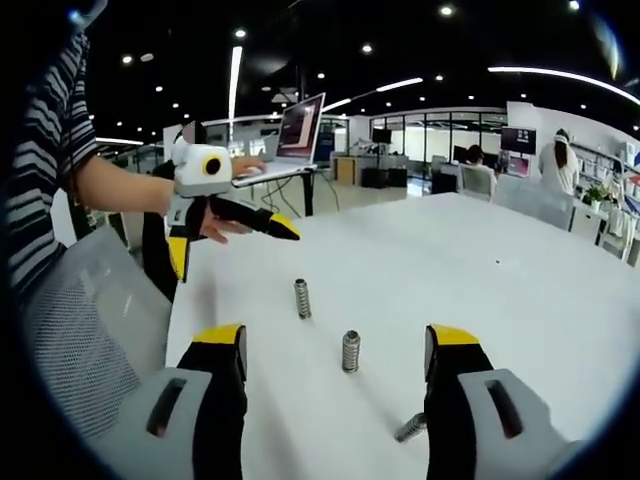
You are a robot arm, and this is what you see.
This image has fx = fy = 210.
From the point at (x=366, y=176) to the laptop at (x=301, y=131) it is 4.323 m.
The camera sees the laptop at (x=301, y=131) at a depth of 0.684 m.
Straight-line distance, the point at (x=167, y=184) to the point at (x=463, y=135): 5.731 m.
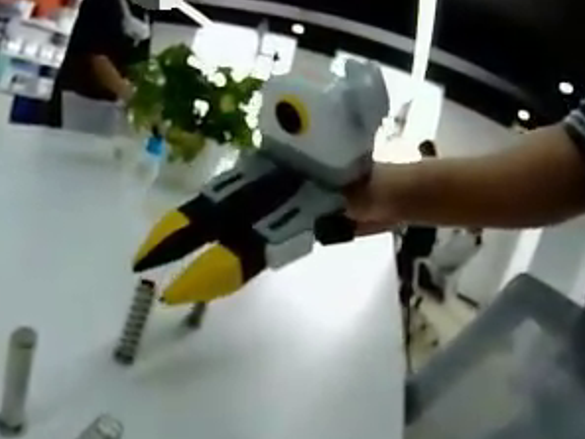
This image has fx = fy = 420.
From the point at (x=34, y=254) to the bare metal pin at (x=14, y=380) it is 0.231 m.
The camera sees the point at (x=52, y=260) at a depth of 0.335 m.
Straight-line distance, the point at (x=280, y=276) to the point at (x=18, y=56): 4.515 m.
